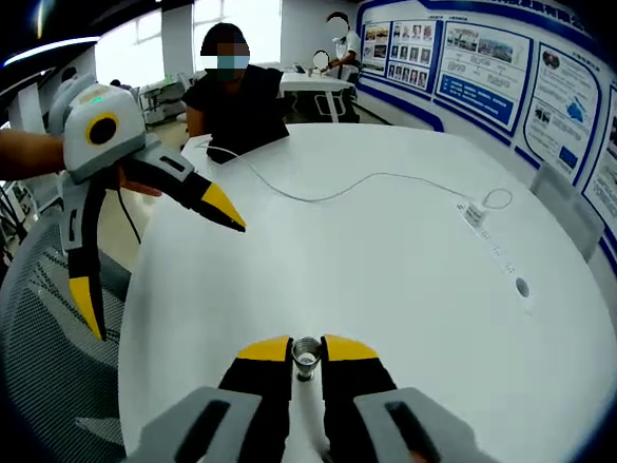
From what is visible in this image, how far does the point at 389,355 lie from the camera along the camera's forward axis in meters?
0.19

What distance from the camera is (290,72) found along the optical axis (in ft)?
8.70

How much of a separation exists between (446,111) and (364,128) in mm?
2191

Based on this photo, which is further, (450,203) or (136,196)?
(136,196)

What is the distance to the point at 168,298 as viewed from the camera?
224 millimetres

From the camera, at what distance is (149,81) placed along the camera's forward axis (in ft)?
9.06

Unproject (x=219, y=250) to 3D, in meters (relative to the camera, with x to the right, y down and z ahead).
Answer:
(-0.120, 0.026, 0.284)

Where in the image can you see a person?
(232, 89)

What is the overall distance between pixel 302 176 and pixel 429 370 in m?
0.38

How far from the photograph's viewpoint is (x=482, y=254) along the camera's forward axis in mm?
294

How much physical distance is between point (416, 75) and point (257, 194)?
3150 millimetres

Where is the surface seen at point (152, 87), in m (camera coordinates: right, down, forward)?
(-2.978, -2.762, 2.764)

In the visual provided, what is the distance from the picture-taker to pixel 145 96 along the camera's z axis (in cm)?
267.1

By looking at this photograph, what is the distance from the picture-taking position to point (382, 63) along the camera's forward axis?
2788 mm

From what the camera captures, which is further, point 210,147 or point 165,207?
point 210,147

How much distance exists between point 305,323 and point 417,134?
79.1cm

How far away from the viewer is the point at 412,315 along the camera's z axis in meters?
0.22

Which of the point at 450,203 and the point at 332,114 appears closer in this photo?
the point at 450,203
